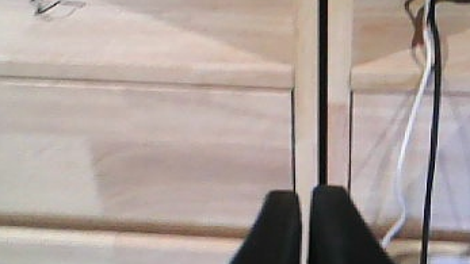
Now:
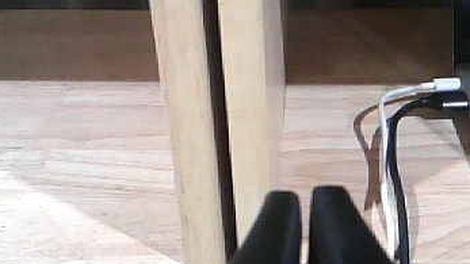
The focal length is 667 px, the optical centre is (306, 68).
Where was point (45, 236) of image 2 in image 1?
[200, 52]
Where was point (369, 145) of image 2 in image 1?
[415, 16]
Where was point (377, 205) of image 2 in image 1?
[420, 44]
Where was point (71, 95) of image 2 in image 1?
out of view
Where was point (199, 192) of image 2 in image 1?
[308, 13]
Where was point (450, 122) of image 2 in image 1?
out of view
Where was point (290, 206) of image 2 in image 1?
on the gripper
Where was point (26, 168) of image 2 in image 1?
[178, 21]
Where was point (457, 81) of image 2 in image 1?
out of view
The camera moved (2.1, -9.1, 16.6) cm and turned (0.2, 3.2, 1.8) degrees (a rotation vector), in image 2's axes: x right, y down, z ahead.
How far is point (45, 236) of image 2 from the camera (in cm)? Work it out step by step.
Same point in image 1: (200, 52)
Lens distortion: small
With the camera's turn undone = (200, 52) rotated by (-0.2, -3.2, -1.8) degrees = (161, 58)
Parallax in y = 58 - 236 = -178 px
Pixels from centre = 58 - 68 = -10 px
Depth = (focal length * move down - pixels from centre * move ahead) / parallax = (667 * (-9.1) - (-10) * 16.6) / (-178) = (-6069.7 - (-166)) / (-178) = -5903.7 / (-178) = 33.2 cm
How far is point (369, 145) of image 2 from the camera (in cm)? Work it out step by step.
Same point in image 1: (415, 16)
Lens distortion: small
With the camera's turn undone = (415, 16) rotated by (-0.2, -3.2, -1.8) degrees = (375, 16)
Parallax in y = 16 - 145 = -129 px
Pixels from centre = 16 - 68 = -52 px
Depth = (focal length * move down - pixels from centre * move ahead) / parallax = (667 * (-9.1) - (-52) * 16.6) / (-129) = (-6069.7 - (-863.2)) / (-129) = -5206.5 / (-129) = 40.4 cm
